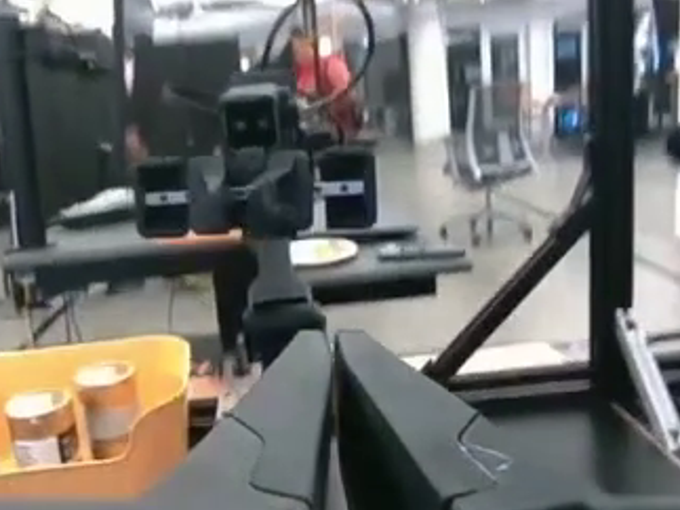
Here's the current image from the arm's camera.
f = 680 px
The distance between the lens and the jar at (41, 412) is 61.8 cm.
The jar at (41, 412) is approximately 5.5 cm in width.
